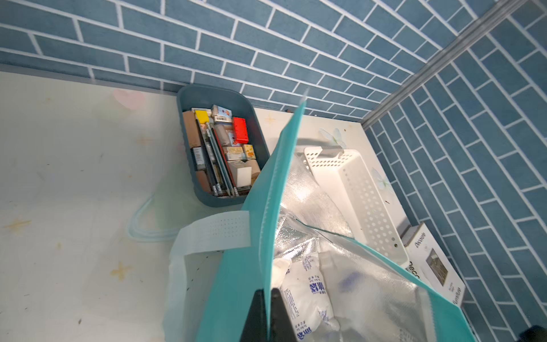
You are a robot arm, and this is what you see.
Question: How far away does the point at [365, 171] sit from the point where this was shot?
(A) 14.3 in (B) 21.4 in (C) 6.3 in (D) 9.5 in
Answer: B

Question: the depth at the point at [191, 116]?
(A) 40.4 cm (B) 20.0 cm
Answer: A

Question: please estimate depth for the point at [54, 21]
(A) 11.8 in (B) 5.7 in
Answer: A

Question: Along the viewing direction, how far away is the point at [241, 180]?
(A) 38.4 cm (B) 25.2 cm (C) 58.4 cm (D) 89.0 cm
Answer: A

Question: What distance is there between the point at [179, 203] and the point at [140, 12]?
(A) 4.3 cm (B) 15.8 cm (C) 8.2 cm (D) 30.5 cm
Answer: D

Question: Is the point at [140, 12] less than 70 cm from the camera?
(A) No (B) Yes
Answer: B

